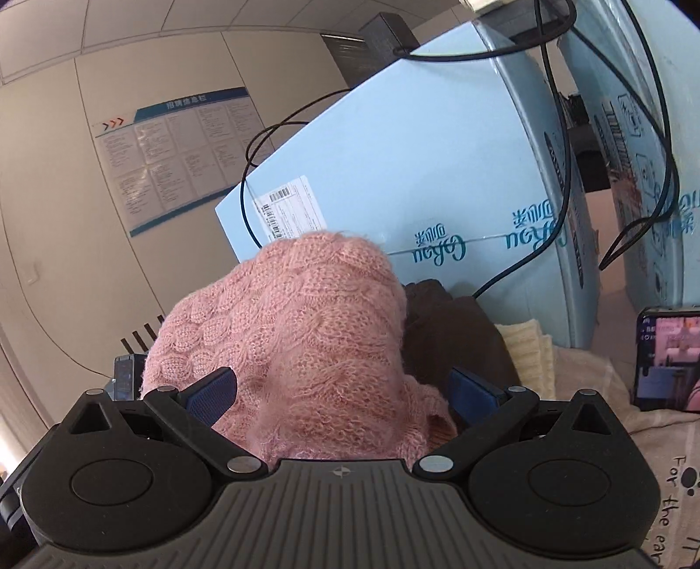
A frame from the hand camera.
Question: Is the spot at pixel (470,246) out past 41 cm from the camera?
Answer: No

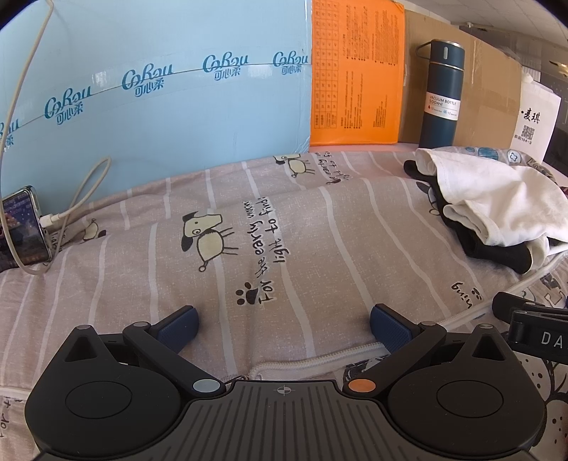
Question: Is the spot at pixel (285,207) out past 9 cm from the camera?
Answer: Yes

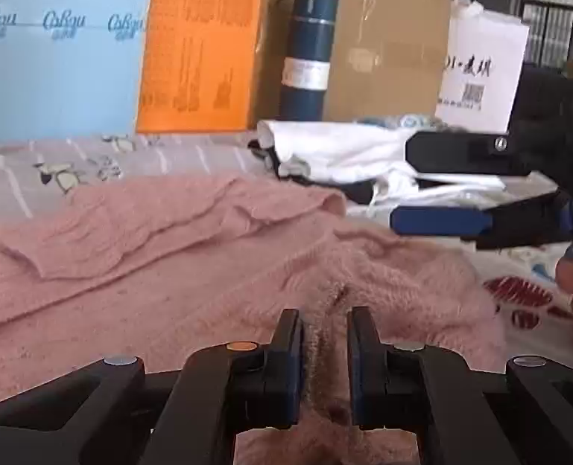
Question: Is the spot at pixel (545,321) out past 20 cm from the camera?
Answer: Yes

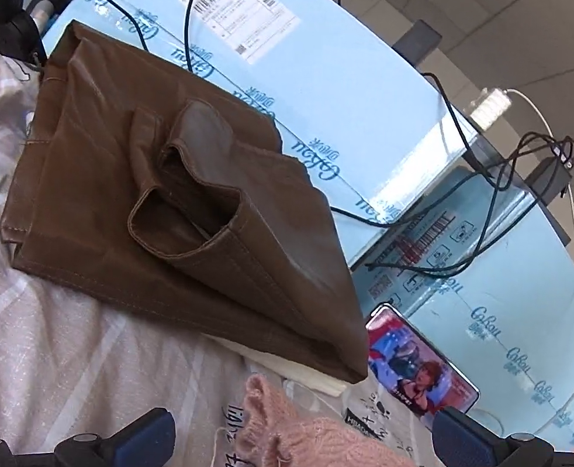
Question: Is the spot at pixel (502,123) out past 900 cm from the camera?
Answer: No

